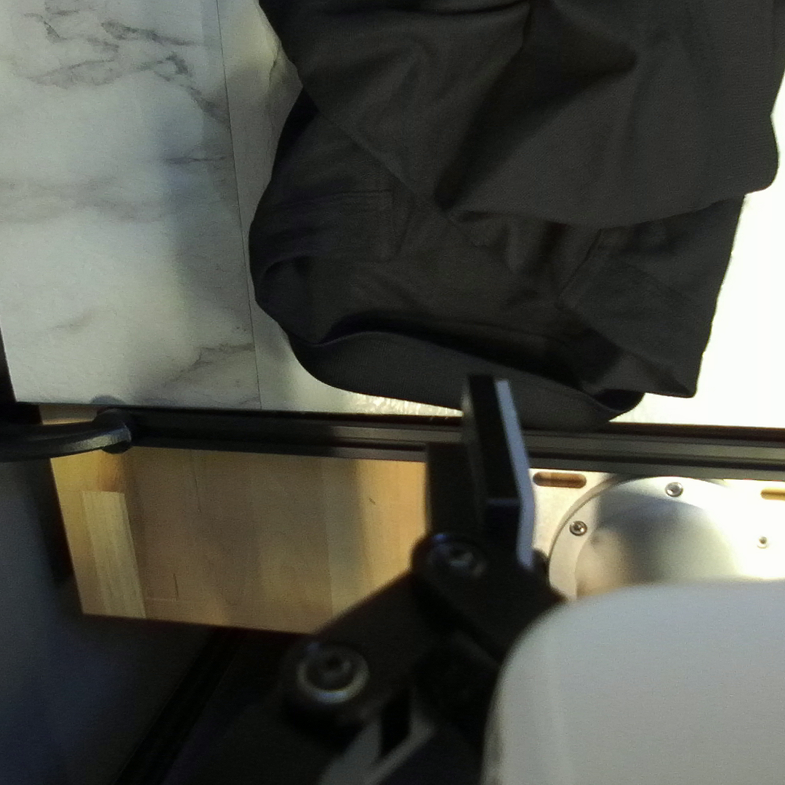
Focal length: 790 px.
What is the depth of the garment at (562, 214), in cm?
35.2
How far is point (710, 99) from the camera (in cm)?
33.8
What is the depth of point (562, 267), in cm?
35.7
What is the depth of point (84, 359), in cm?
46.4
